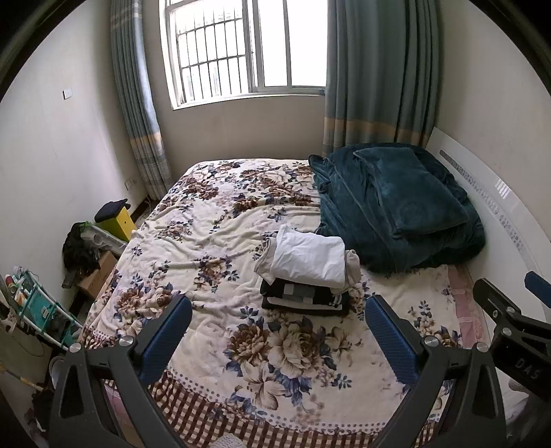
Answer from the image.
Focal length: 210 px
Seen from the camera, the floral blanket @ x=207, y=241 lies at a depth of 1.0m.
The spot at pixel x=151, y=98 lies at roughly 1.5m from the camera.
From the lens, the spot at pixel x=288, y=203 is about 1.2m away.
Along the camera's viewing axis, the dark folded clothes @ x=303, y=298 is 0.6m out.
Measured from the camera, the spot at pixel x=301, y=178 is 1.3m away.
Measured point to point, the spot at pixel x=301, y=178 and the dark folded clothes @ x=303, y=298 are 0.9m apart.
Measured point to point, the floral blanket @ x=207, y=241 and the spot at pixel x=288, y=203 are 0.5m apart.
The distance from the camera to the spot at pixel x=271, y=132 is 1.7m.
